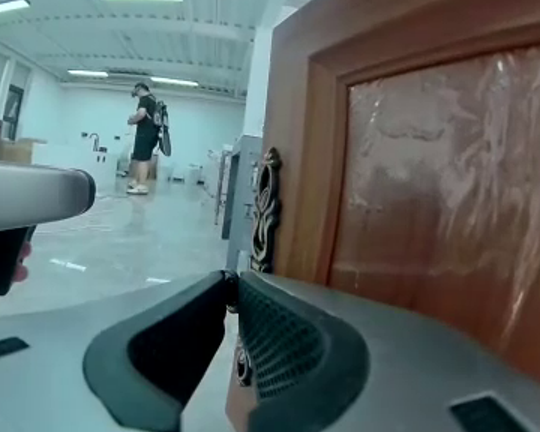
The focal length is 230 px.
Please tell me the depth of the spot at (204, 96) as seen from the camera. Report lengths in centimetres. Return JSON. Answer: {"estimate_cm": 448.1}
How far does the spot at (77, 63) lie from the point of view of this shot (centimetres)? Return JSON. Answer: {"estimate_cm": 335.7}
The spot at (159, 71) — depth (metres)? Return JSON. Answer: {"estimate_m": 3.996}
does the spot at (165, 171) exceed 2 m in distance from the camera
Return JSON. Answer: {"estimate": true}
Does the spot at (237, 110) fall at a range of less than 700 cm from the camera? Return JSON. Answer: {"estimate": true}
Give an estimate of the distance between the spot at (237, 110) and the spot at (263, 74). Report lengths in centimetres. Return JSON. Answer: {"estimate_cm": 207.4}
